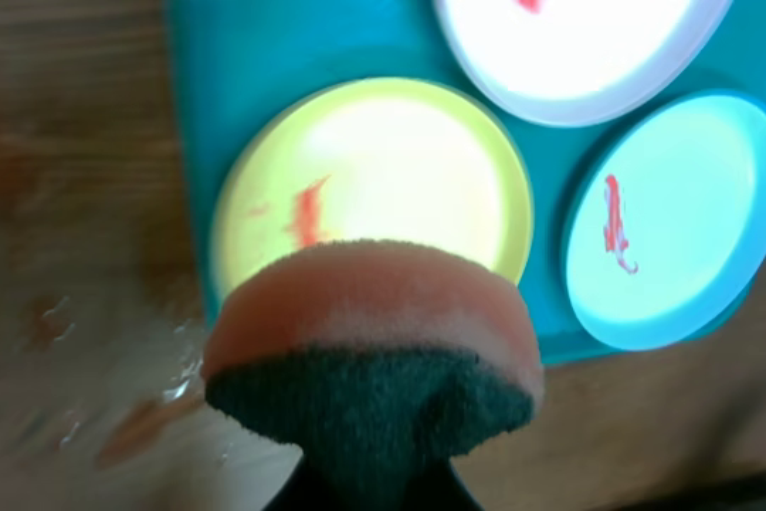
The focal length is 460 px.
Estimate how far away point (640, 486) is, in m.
0.465
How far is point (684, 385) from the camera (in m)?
0.426
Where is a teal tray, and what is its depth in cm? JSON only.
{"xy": [263, 50], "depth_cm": 23.2}
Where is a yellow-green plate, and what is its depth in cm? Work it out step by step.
Location: (386, 162)
Opposite edges: (223, 190), (526, 177)
Size in the image = sqrt((526 - 223)**2 + (190 - 177)**2) = 303 px
True size ~ 17.9 cm
Distance = focal length * true size / size in the image = 460 * 17.9 / 303 = 27.2 cm
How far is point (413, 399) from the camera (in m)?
0.067
